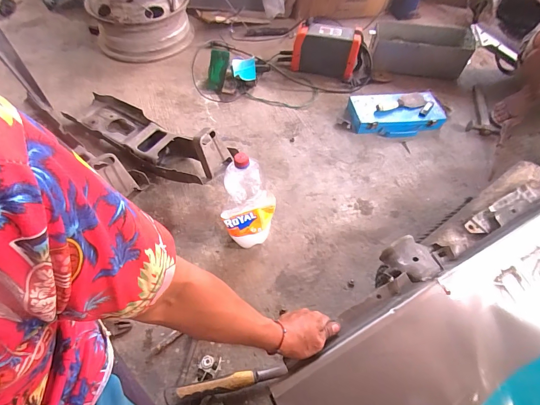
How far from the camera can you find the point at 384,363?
57.8 cm

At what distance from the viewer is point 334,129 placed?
47.71 inches

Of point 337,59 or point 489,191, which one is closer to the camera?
point 489,191

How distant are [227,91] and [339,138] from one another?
46.3cm

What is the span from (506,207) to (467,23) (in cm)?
164.2

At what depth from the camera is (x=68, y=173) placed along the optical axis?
0.183m

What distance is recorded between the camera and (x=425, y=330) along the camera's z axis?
2.020 feet

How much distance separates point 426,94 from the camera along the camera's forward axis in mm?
1328

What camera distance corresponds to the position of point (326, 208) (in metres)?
0.978

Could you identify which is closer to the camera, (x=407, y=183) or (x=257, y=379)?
(x=257, y=379)

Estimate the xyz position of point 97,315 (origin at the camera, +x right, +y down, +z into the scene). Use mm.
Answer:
(-154, 101, 275)

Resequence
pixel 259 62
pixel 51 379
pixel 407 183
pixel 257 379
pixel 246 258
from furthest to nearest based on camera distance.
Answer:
1. pixel 259 62
2. pixel 407 183
3. pixel 246 258
4. pixel 257 379
5. pixel 51 379

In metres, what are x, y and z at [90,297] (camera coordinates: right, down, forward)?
(-0.140, 0.074, 0.239)

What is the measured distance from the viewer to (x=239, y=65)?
1.310 m

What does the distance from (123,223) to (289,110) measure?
1081 millimetres

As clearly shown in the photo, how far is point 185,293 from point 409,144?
107.1 cm

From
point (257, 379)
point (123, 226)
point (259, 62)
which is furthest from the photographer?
point (259, 62)

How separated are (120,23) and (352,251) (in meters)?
1.231

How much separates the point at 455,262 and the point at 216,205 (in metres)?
0.608

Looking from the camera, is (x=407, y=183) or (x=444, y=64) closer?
(x=407, y=183)

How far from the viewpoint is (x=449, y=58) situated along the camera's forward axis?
4.929 feet

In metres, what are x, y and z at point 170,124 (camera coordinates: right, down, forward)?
(-0.364, -0.284, 1.134)

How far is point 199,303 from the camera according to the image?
392mm
